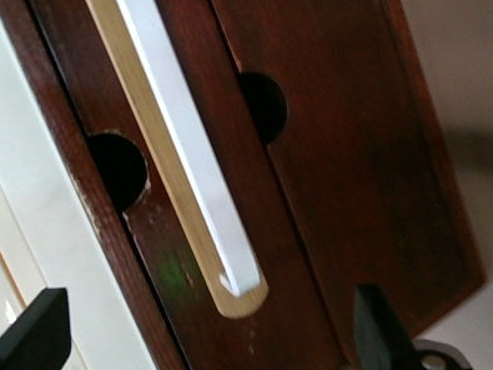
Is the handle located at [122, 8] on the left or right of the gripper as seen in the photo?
left

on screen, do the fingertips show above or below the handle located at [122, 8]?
below

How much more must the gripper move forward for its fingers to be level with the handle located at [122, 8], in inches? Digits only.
2.0

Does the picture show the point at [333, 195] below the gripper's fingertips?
no

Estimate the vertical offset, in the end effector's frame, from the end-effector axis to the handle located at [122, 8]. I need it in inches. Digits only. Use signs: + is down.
-3.5

